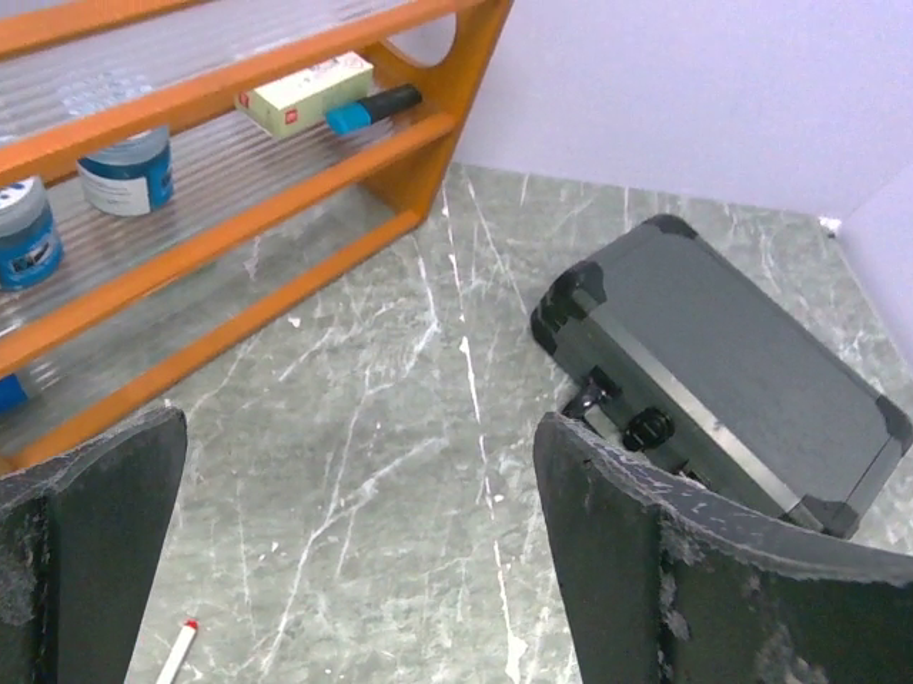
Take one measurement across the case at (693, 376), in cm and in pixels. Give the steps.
Actual size ~ 32.6 cm
Edges: (569, 269), (858, 519)
Size in the image = sqrt((858 - 569)**2 + (519 - 269)**2) = 382 px
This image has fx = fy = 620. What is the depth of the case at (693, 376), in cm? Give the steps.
Depth = focal length * actual size / size in the image = 620 * 32.6 / 382 = 52.9 cm
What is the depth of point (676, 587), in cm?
7.7
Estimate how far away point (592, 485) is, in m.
0.107
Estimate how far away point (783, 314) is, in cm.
63.8
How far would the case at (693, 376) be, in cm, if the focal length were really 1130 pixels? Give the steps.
Depth = focal length * actual size / size in the image = 1130 * 32.6 / 382 = 96.4 cm
